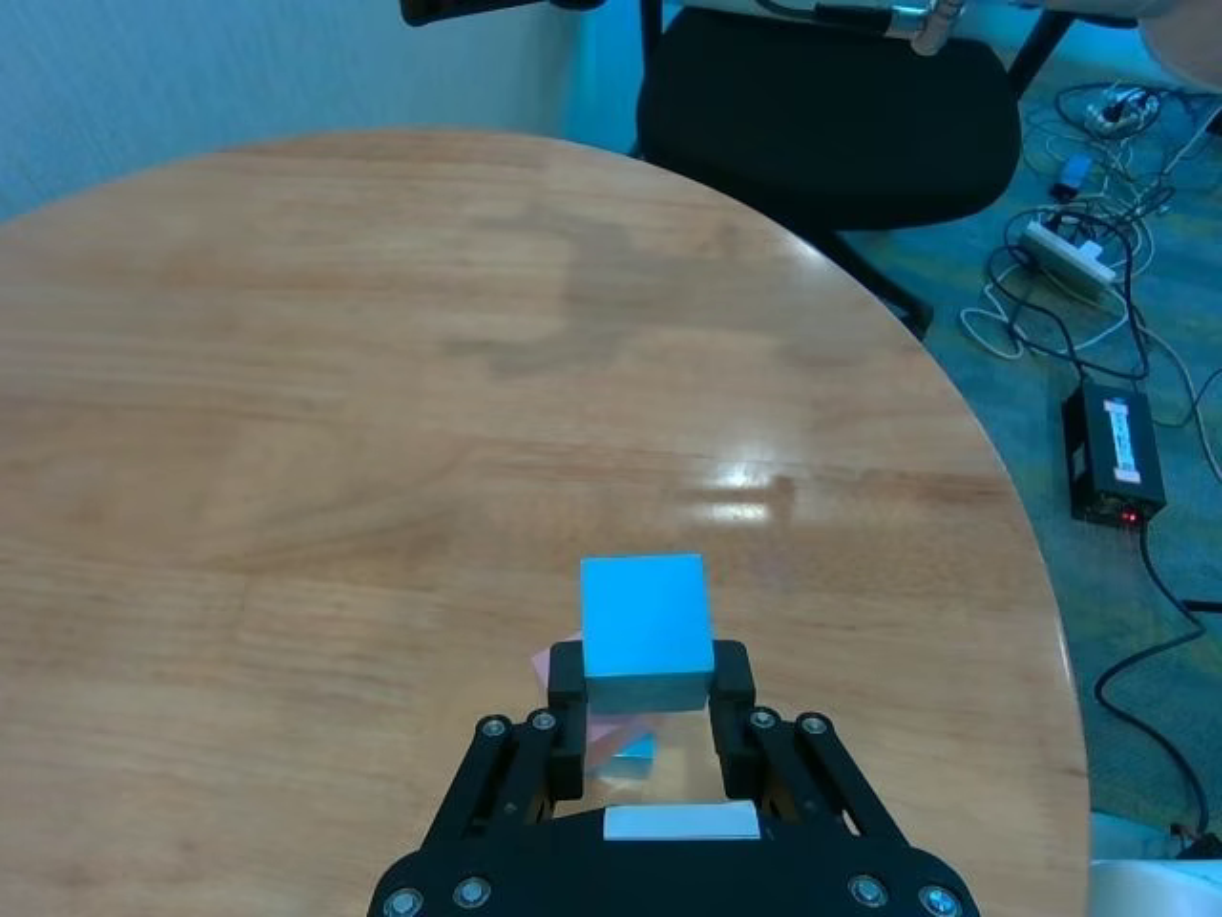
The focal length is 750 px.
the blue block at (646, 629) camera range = 16.7 cm
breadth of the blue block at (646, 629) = 2.8 cm
